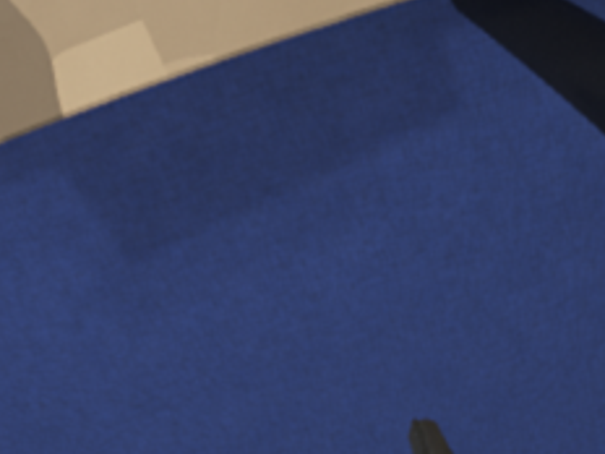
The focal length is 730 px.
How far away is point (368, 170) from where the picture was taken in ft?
3.60

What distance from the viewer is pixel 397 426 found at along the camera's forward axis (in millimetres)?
1382

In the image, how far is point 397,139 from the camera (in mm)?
1076

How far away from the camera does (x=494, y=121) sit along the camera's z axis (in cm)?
107.7

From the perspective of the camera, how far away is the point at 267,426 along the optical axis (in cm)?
134.7

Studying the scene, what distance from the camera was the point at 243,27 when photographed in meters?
0.18

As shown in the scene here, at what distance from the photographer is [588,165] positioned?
44.57 inches

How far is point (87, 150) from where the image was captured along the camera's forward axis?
103.2 cm

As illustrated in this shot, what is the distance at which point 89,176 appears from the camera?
1.05 m
